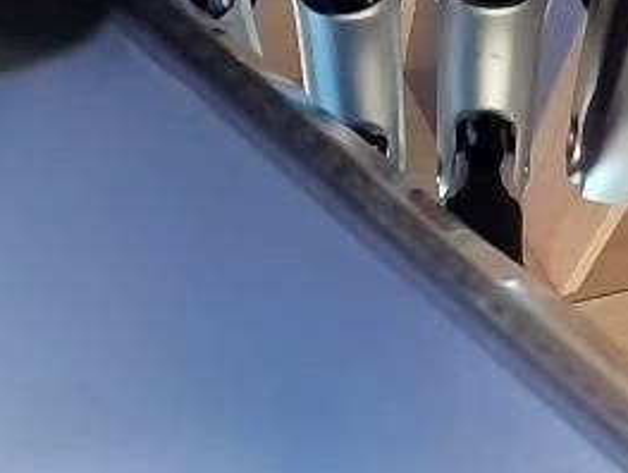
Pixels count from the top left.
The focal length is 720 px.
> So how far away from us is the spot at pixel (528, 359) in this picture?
65 millimetres
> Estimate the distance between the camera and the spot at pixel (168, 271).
69 millimetres
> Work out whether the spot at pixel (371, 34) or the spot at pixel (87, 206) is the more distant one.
the spot at pixel (371, 34)
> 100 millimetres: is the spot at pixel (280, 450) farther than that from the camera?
no
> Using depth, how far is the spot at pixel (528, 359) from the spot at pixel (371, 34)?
78 millimetres
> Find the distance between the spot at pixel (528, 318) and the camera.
68 millimetres
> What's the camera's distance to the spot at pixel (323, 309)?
63 millimetres
